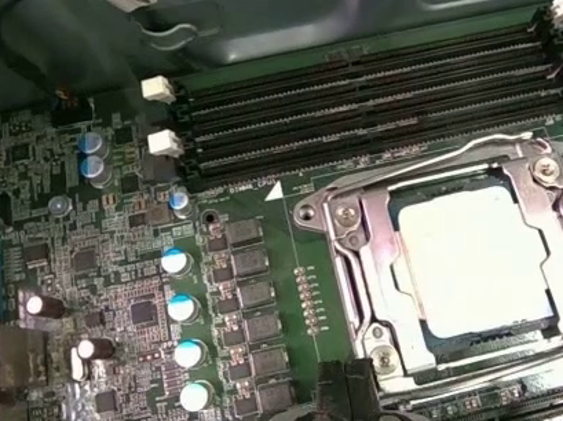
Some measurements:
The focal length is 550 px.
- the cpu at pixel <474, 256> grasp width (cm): 4.5
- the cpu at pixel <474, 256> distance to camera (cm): 17.4
